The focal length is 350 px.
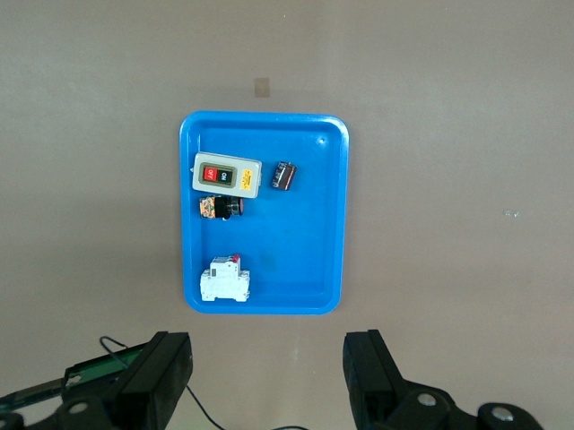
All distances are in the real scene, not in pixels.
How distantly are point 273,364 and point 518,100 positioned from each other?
621mm

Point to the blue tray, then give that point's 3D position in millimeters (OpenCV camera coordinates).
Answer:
(323, 225), at (57, 11, 596)

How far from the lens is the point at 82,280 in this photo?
1.974ft

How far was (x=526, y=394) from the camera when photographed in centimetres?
67.2

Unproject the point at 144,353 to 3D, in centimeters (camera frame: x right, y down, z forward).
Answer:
(-7.2, 6.7, 17.1)

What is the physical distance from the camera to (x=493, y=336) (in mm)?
645

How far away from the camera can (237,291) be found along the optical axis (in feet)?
1.884

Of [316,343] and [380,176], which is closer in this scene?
[380,176]

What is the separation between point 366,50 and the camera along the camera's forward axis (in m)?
0.545

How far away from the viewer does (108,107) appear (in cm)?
55.0

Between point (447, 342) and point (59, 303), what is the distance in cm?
70.8

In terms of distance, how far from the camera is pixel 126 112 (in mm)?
552

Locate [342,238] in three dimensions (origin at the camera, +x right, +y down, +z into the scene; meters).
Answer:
(0.086, 0.033, 0.572)

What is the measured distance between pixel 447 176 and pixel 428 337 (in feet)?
0.974

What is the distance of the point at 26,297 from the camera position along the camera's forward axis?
0.604 meters

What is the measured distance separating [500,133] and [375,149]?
211 mm

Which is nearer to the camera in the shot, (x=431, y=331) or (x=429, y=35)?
(x=429, y=35)
